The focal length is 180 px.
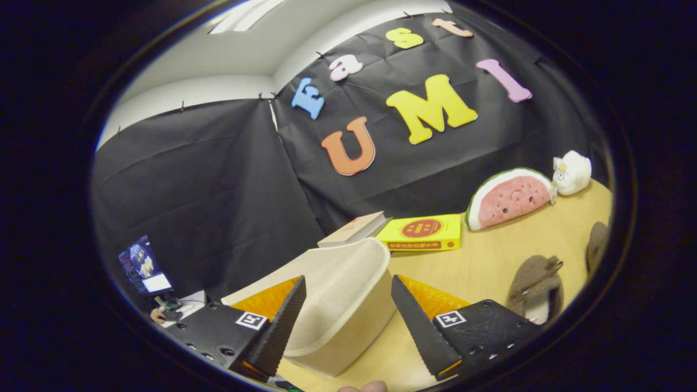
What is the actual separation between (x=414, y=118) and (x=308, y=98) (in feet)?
2.458

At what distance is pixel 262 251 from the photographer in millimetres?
942

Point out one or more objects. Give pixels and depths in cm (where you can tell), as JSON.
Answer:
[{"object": "white plush toy", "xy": [571, 173]}, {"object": "yellow book", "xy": [423, 233], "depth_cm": 46.5}, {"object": "watermelon plush", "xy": [510, 199]}, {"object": "beige fabric storage box", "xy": [342, 305]}, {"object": "small screen", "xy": [143, 264]}, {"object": "pale book", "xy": [354, 229], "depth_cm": 63.6}]

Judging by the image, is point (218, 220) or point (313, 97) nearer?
point (218, 220)

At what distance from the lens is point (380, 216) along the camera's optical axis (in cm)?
71.2

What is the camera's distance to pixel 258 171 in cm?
104.5

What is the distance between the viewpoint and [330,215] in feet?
3.825

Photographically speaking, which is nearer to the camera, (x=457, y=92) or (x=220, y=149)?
(x=457, y=92)

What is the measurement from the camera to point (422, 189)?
783mm

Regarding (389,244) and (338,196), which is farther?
(338,196)

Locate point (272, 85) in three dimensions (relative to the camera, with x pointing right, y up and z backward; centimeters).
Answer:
(-78.5, 130.0, -131.7)

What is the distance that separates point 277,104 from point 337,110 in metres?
0.635

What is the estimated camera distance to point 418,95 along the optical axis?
2.182ft

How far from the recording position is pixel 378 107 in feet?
2.641

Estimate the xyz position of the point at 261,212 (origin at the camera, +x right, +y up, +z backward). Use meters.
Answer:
(-0.547, -0.114, -1.006)

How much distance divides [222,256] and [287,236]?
0.469 m

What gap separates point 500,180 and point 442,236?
254 mm

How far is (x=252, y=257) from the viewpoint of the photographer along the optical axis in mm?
897
